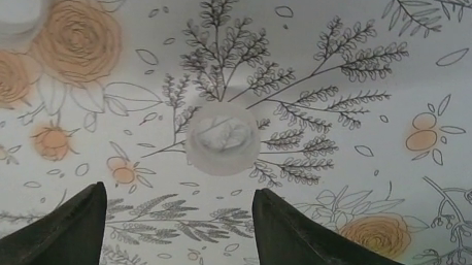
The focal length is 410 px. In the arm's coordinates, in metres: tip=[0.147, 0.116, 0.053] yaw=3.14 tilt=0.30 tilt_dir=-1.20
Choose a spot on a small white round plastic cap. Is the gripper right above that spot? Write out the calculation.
Small white round plastic cap: at (224, 142)
Spot straight below the gripper: (191, 129)
Offset right in the picture ≈ 0.016 m
Offset up in the picture ≈ -0.006 m
Picture right, in the arm's axes = (cos(yaw), sin(yaw)) = (cos(3.14), sin(3.14)) = (-1.000, 0.002)
Picture up, in the arm's axes = (-sin(yaw), cos(yaw)) = (-0.002, -1.000)
Move = offset right * picture right + offset up * picture up = 0.016 * (-1.000, 0.002) + (-0.006) * (-0.002, -1.000) = (-0.016, 0.006) m
New position = tip + move = (0.147, 0.116) + (-0.016, 0.006) = (0.131, 0.122) m
Distance to move = sqrt((-0.016)^2 + 0.006^2) = 0.017 m
Lined up (within 0.02 m)? 0.017 < 0.02, so yes
